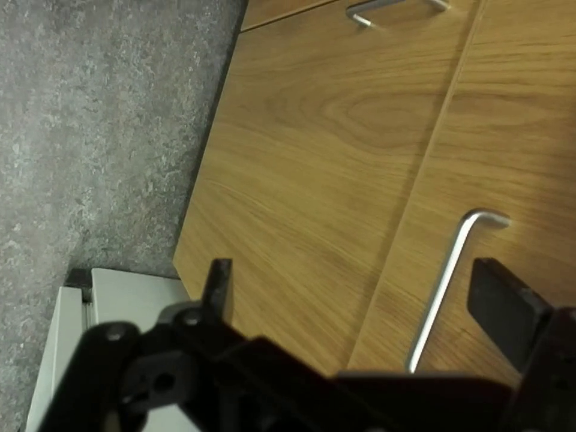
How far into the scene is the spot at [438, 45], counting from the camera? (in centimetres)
33.7 cm

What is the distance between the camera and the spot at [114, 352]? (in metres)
0.099 m

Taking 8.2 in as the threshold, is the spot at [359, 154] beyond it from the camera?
yes

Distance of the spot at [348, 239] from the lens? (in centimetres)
38.6 cm

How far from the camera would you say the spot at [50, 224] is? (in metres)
0.888 m

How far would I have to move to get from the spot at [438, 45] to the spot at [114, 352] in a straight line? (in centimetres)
32.5 cm

